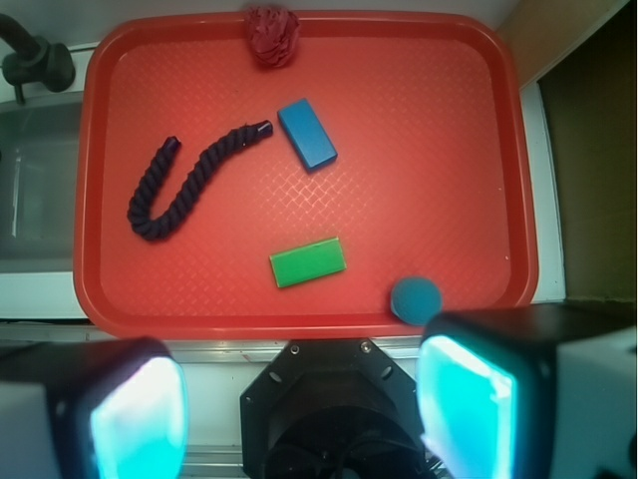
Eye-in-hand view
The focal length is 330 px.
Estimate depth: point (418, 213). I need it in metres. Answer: 0.311 m
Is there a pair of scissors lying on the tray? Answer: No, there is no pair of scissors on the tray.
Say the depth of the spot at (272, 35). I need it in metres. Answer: 0.302 m
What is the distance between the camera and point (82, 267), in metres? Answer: 0.292 m
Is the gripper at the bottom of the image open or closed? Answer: Open
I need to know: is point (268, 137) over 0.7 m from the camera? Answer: No
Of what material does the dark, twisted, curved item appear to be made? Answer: Twisted cord or fabric
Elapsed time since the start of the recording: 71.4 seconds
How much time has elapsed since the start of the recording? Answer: The elapsed time since the start of the recording is 71.4 seconds.
